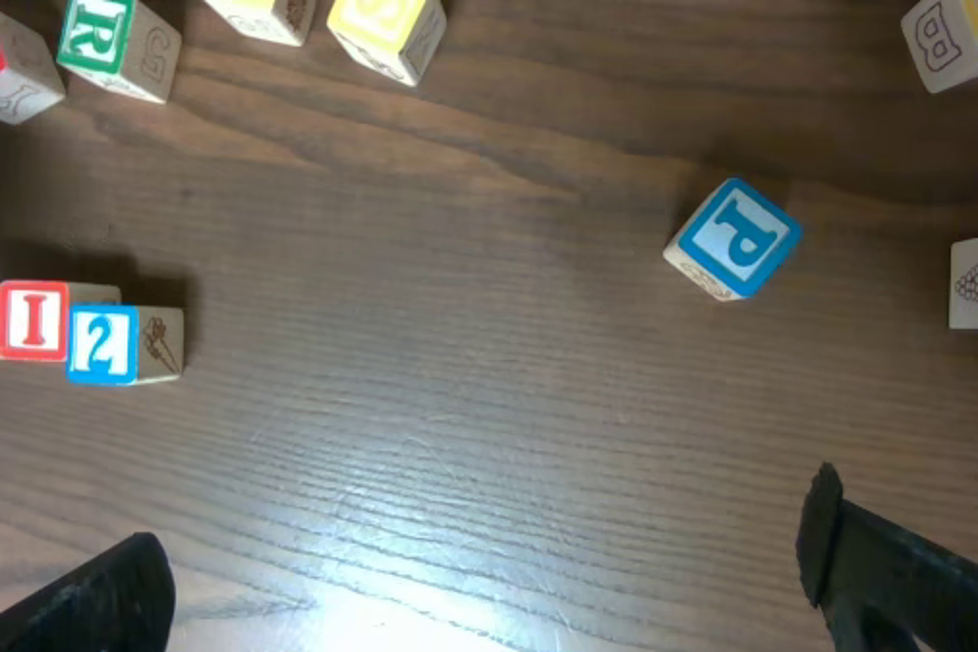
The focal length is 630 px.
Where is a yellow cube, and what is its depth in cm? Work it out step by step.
Position in the image: (387, 29)
Edge pixels: (341, 43), (437, 43)
Size in the image = 437 - 341 = 96 px
Actual size ~ 3.6 cm
Distance from the camera = focal length * actual size / size in the image = 630 * 3.6 / 96 = 23.6 cm
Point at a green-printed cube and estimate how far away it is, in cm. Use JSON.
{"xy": [120, 45], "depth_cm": 23.3}
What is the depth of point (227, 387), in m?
0.26
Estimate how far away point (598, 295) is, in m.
0.24
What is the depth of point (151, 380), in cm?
24.7
